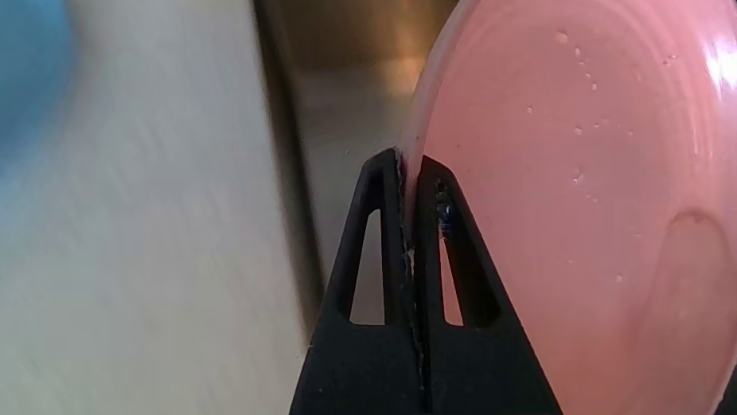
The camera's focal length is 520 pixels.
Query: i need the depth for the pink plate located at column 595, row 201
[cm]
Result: 19.3
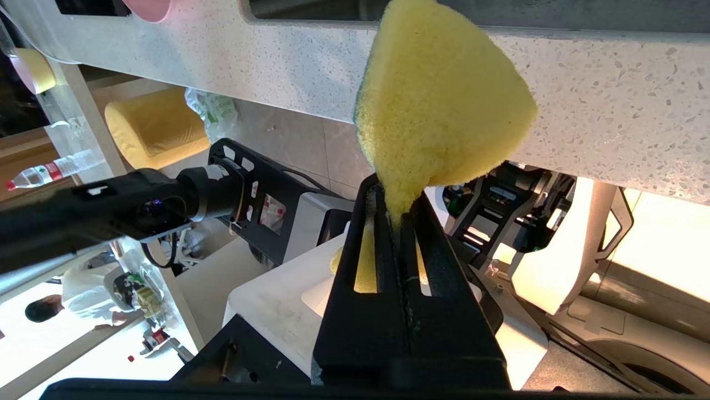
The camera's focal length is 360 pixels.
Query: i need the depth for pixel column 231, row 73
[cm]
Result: 48.8
